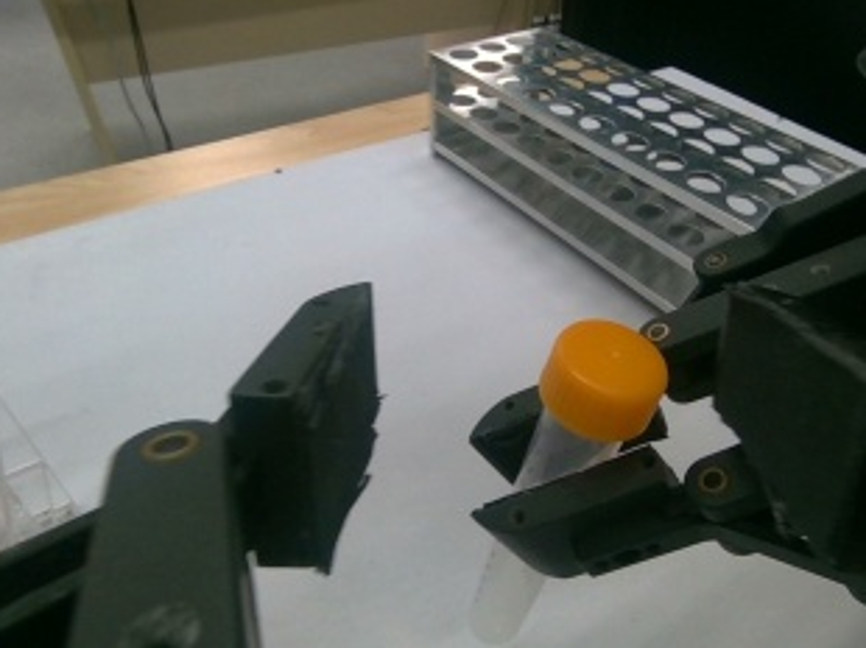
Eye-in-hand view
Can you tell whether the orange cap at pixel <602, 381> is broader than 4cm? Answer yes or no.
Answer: no
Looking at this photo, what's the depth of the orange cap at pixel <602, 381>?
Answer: 10.4cm
